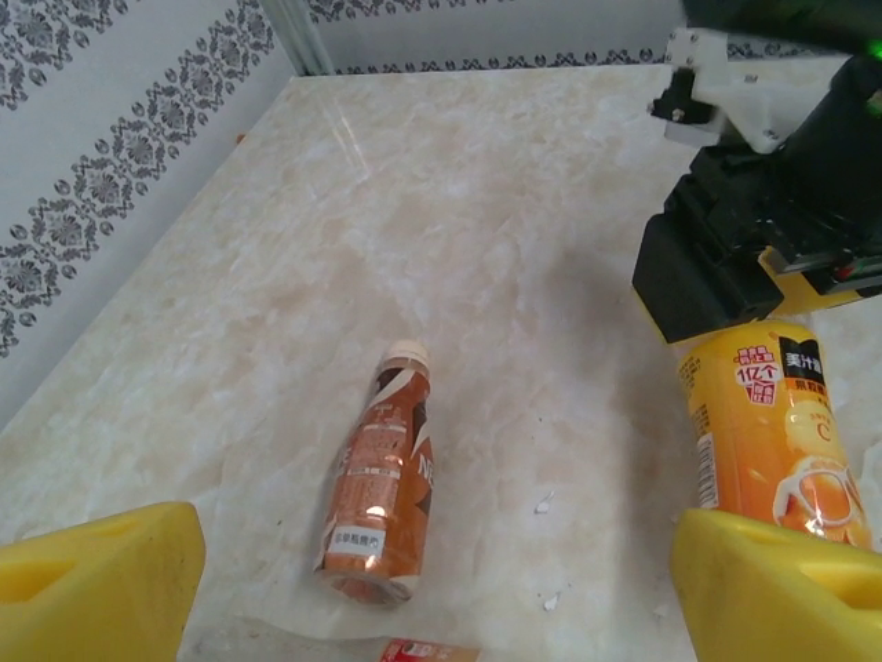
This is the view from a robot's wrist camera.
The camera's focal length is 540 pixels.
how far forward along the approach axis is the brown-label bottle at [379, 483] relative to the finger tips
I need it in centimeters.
15.8
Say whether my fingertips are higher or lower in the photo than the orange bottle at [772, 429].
lower
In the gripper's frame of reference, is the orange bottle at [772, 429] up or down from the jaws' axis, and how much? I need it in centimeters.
down by 6.0
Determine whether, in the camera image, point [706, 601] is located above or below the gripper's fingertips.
below
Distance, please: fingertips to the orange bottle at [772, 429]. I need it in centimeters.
19.0
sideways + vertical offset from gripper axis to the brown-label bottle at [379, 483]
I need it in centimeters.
left by 3.0 and down by 12.7
